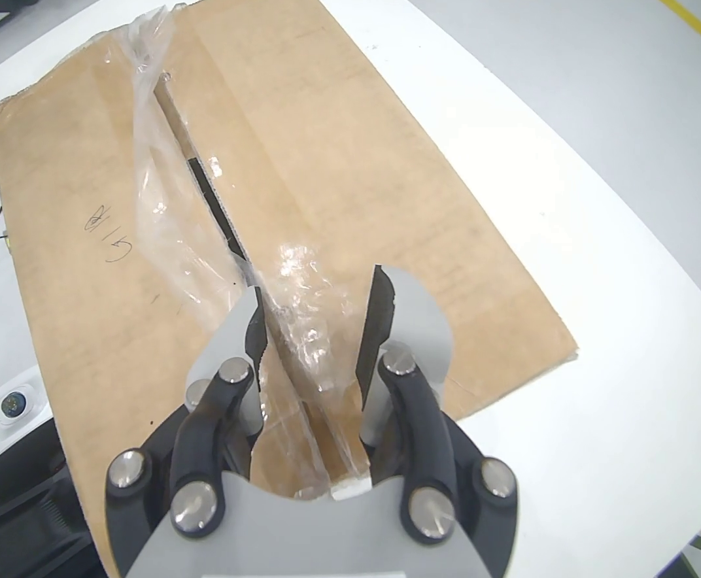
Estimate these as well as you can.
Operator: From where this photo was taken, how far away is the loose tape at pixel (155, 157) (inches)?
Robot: 6.5
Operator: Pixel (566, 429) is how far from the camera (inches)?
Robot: 11.5
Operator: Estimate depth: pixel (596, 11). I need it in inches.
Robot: 53.8
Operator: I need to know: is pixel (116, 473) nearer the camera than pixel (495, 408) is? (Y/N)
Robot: Y
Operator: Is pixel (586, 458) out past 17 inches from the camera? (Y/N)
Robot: N
